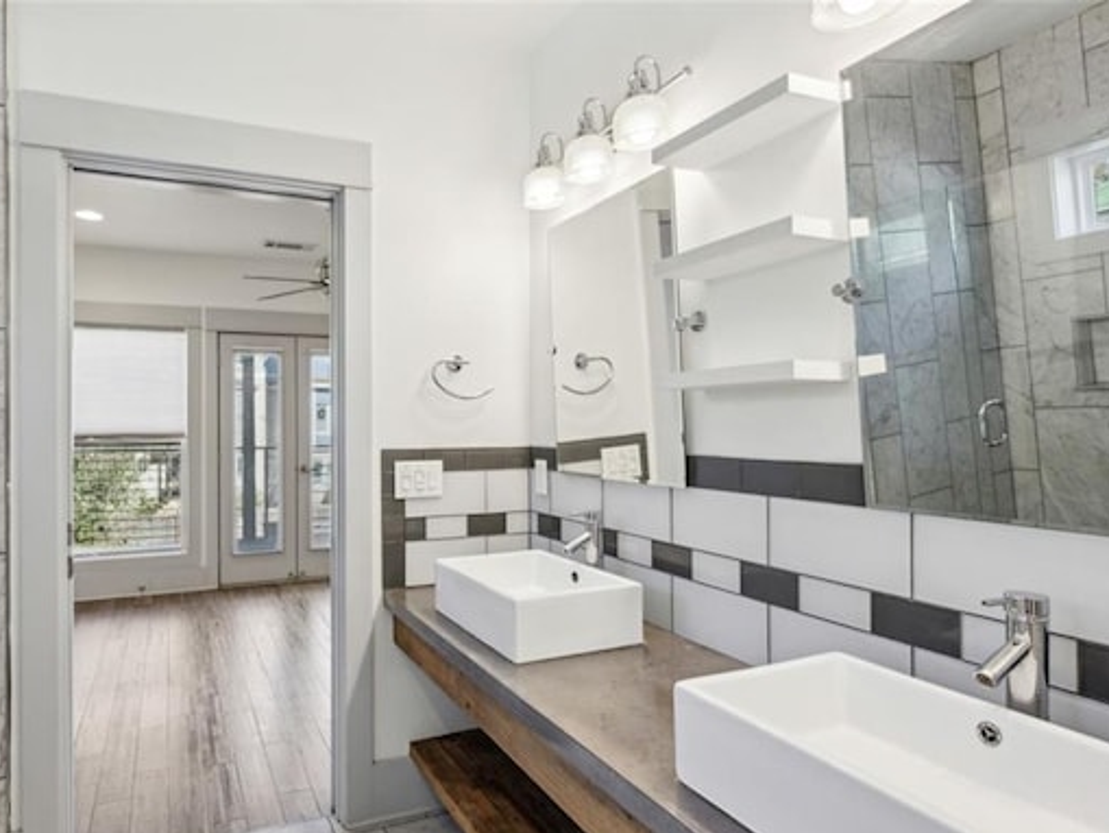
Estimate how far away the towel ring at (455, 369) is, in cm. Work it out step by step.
Opposite edges: (439, 359), (476, 401)
Actual span ~ 18.6 cm
Span in pixels = sqrt((476 - 439)**2 + (401 - 359)**2) = 56 px
Focal length ~ 720 px
Depth = focal length * actual span / span in pixels = 720 * 18.6 / 56 = 239.1 cm
